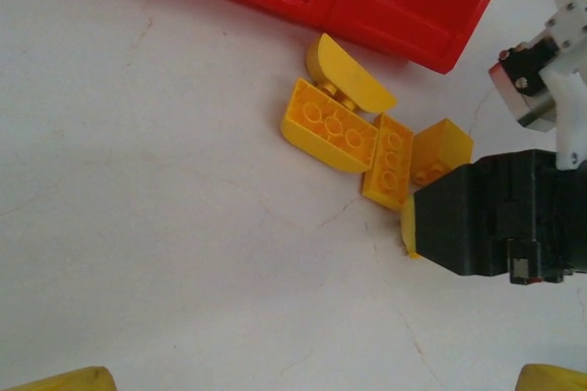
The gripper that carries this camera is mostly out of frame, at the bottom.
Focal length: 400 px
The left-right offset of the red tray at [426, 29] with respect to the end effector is 8.1 centimeters to the right.
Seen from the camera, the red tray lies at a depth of 28.4 centimeters.
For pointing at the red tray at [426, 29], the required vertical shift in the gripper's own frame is up.
